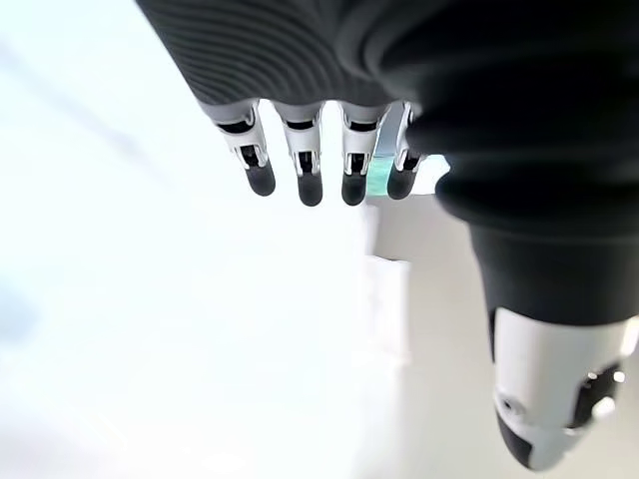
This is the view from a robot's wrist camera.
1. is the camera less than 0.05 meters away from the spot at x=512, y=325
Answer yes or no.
no
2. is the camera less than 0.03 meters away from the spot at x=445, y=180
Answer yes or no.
no
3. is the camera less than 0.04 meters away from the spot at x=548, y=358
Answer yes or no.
no
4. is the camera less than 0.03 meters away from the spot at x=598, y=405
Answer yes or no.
no
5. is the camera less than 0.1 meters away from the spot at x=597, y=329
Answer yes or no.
yes
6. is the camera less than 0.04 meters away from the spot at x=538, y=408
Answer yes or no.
no
